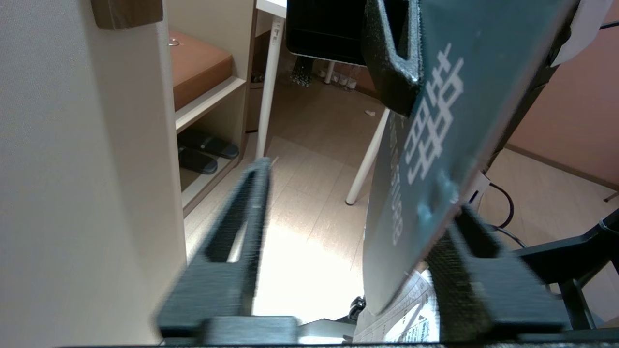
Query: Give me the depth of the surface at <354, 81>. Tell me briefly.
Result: 2.14m or so.
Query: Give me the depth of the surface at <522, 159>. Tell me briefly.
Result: 2.18m or so.
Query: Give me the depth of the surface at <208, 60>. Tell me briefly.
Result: 1.04m or so.
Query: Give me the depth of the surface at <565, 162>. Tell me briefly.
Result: 2.16m or so.
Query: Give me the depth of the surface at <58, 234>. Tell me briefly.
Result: 0.40m or so.
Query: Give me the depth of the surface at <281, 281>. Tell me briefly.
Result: 1.11m or so.
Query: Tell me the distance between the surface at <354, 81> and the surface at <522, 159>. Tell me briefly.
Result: Estimated: 1.29m.
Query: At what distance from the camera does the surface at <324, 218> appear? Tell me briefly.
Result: It's about 1.35m away.
